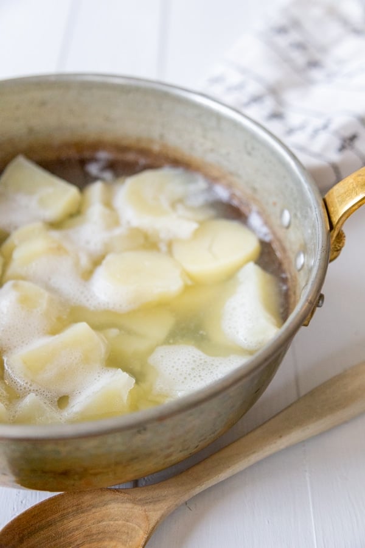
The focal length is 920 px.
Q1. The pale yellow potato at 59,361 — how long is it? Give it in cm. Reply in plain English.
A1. Best guess, 5.0 cm.

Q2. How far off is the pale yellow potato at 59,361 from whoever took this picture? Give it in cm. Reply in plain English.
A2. Approximately 43.7 cm.

